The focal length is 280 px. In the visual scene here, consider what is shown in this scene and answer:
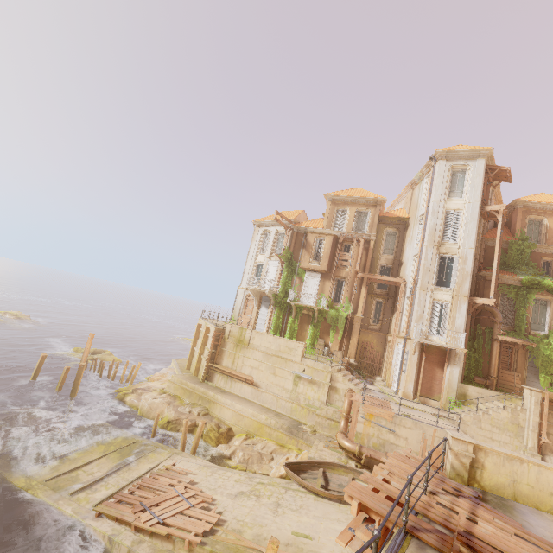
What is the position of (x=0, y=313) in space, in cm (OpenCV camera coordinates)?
(-4736, 630, 4744)

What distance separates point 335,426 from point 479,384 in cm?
1135

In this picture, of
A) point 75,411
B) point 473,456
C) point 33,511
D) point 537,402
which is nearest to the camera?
point 473,456

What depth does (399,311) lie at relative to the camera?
25031 mm

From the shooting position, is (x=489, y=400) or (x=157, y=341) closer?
(x=489, y=400)

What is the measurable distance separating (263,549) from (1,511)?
11748mm

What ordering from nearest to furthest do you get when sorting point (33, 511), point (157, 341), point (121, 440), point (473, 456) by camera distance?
point (473, 456)
point (33, 511)
point (121, 440)
point (157, 341)

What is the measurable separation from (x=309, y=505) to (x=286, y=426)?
6250mm

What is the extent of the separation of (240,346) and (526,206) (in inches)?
1142

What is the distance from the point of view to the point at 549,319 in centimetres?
2170

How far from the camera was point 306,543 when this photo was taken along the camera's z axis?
11000mm

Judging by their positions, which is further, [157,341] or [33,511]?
[157,341]

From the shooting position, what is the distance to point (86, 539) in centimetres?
1125

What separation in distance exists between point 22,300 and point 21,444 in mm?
83231

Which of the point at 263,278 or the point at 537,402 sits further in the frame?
the point at 263,278

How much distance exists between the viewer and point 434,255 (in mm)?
22484

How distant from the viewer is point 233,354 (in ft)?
83.0

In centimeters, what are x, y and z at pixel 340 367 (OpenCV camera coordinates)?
(490, 694, 2106)

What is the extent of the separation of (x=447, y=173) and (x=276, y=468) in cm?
2591

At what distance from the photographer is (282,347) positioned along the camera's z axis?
76.7 ft

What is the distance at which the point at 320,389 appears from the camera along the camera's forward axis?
21.1 m

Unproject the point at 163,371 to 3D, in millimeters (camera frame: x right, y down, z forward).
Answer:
(-12215, 10343, 29953)

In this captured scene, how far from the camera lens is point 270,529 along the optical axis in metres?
11.7
